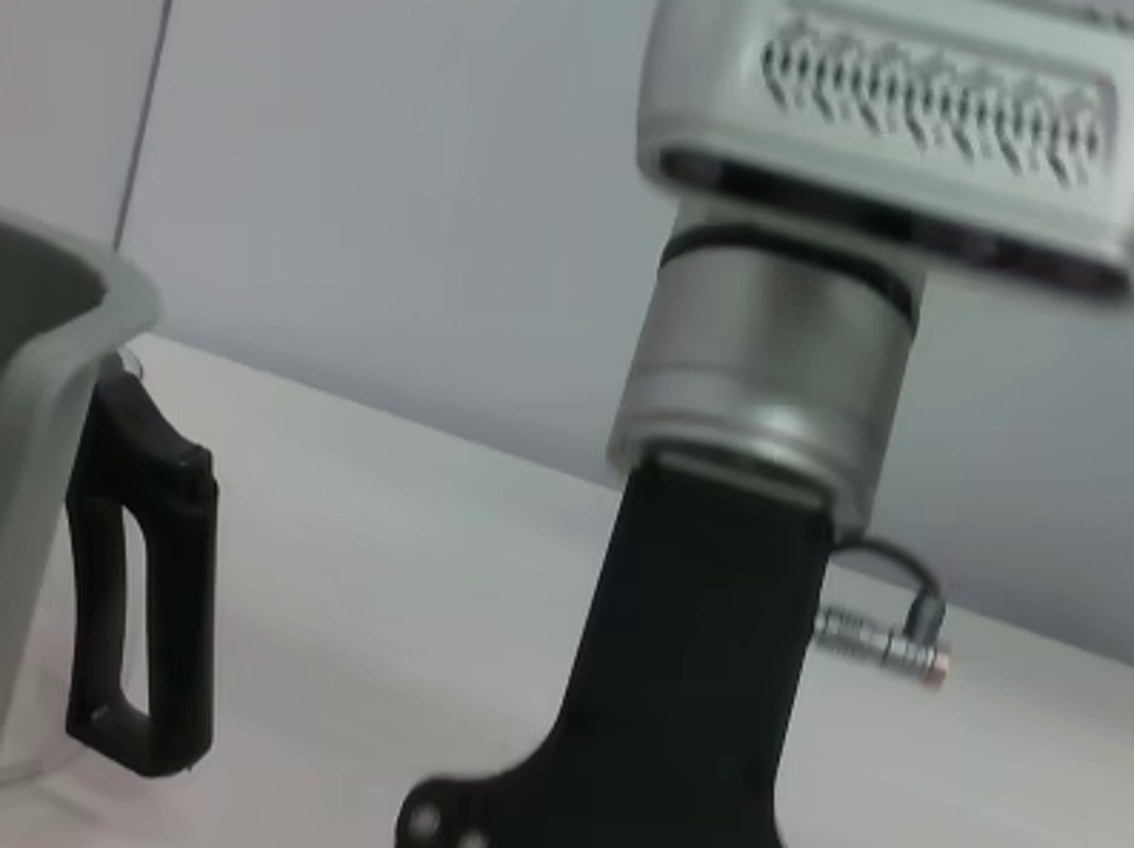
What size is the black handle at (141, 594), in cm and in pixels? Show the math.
True size ≈ 11.0 cm
Opposite edges: (141, 384), (141, 775)
Size in the image = 775 - 384 = 391 px
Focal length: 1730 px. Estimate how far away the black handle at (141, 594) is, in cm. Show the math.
Distance = focal length * true size / size in the image = 1730 * 11.0 / 391 = 48.7 cm
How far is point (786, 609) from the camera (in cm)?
37.3
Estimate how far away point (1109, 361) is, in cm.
85.7
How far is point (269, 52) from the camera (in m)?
0.90
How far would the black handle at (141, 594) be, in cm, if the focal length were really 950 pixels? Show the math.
Distance = focal length * true size / size in the image = 950 * 11.0 / 391 = 26.7 cm
